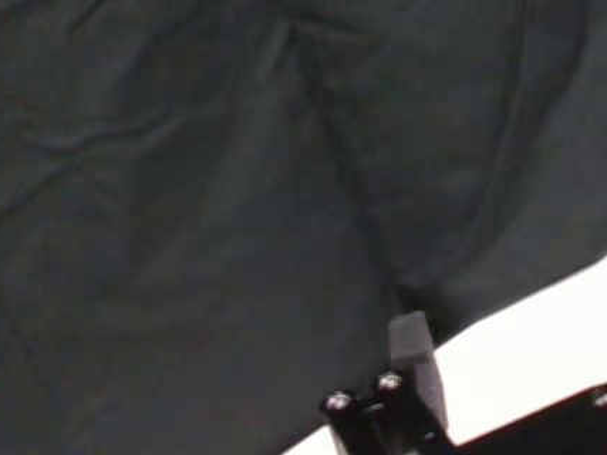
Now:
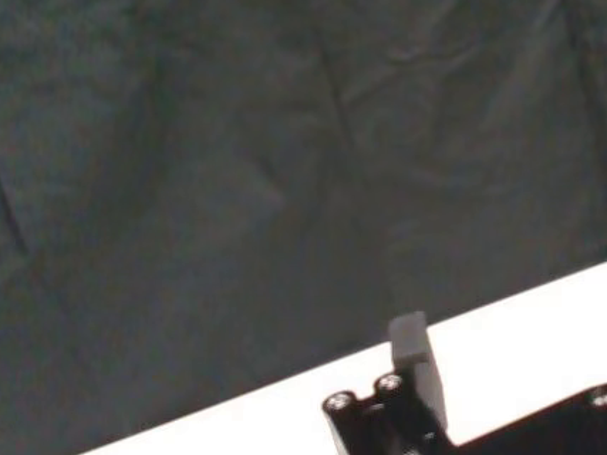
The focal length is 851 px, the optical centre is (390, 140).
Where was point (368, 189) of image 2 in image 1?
[36, 354]
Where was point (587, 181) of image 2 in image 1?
[354, 273]
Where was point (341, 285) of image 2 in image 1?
out of view
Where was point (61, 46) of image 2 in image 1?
out of view
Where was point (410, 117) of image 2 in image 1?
[90, 231]
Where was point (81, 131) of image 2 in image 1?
out of view
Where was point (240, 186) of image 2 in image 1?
out of view
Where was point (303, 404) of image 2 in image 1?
out of view
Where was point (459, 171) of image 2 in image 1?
[179, 296]
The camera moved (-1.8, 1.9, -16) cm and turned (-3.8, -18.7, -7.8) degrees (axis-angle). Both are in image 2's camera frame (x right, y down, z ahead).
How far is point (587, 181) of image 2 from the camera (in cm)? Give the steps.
Same point in image 1: (354, 273)
Lens distortion: small
Without the rotation = (354, 273) rotated by (3.8, 18.7, 7.8) degrees = (622, 232)
Disparity in y = 232 − 181 = 51 px
Pixels from centre = 232 − 140 = 92 px
Depth = (focal length × move down − pixels from centre × move ahead) / disparity = (851 × 1.9 − 92 × (-16)) / 51 = (1616.9 − (-1472)) / 51 = 3088.9 / 51 = 60.6 cm
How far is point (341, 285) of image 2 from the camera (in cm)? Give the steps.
Same point in image 1: out of view, so can't triangulate
Depth by eye ≈ 56.1 cm
